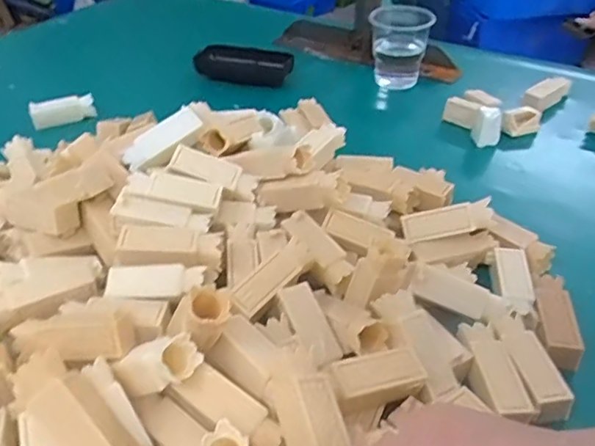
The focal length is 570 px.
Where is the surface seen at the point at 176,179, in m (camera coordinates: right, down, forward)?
(-0.080, -0.029, 0.375)

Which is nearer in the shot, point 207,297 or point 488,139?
point 207,297

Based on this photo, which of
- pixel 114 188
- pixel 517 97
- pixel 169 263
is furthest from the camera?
pixel 517 97

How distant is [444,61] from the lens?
64.5 cm

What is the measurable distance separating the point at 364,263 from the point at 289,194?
8.1cm

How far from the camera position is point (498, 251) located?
1.258ft

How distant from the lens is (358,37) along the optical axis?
0.69 m

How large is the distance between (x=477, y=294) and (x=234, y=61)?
0.43 metres

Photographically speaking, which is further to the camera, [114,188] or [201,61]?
[201,61]

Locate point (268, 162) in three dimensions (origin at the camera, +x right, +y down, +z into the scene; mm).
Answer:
(-20, -42, 391)

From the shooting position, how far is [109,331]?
0.29 metres

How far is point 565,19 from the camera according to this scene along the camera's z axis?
189.2cm

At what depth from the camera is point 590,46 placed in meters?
2.02

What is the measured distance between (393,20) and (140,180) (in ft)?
1.21

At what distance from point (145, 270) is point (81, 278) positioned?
0.127ft

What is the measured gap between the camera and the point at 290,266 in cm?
33.5

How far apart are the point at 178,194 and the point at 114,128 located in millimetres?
152

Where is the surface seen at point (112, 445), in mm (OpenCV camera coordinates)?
(-80, 96, 245)

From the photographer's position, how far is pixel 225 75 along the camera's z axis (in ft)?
2.17

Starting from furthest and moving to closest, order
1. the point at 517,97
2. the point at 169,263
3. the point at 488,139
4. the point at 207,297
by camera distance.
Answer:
1. the point at 517,97
2. the point at 488,139
3. the point at 169,263
4. the point at 207,297

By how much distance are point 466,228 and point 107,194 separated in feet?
0.80

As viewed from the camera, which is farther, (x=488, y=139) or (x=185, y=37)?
(x=185, y=37)

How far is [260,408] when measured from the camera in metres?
0.26
